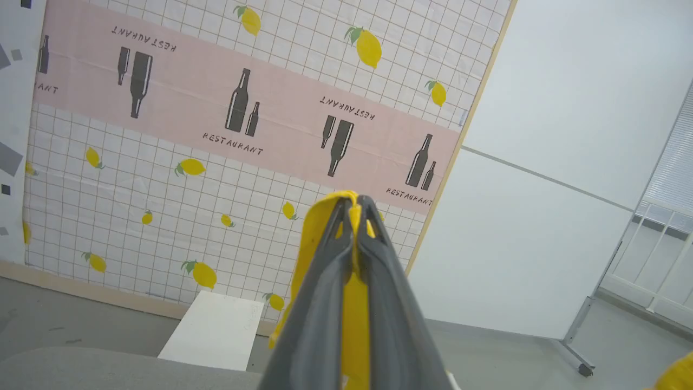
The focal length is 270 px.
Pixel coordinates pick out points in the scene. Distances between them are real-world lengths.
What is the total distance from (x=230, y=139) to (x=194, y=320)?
54.9cm

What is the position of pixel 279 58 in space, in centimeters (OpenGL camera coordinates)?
(-18.3, 35.9, -74.8)

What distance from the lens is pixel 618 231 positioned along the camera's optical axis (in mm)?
1289

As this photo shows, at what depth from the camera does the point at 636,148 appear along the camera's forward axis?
119.2 cm

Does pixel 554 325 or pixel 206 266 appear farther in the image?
pixel 554 325

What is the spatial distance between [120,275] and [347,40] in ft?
3.403

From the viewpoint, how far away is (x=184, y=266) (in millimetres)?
861

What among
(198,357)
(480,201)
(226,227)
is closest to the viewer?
(198,357)

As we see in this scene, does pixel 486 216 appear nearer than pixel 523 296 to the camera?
Yes

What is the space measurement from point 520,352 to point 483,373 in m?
0.396

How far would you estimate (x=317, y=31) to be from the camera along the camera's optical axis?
744mm

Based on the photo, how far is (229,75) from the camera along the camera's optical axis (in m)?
0.741

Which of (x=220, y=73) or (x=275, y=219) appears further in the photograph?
(x=275, y=219)

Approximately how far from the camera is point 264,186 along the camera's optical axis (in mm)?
831

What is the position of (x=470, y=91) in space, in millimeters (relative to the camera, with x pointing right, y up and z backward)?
(407, 300, -842)

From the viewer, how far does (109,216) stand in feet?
2.598

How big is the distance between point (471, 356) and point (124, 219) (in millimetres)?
1518

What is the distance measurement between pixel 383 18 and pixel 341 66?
18.3 cm

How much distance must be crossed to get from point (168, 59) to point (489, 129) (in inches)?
45.02

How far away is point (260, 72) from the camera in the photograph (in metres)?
0.750

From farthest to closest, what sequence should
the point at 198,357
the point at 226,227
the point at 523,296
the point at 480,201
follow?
the point at 523,296 > the point at 480,201 > the point at 226,227 > the point at 198,357

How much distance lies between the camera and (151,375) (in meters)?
0.389

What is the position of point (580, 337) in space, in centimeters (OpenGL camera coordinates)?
(154.7, -100.1, -163.1)
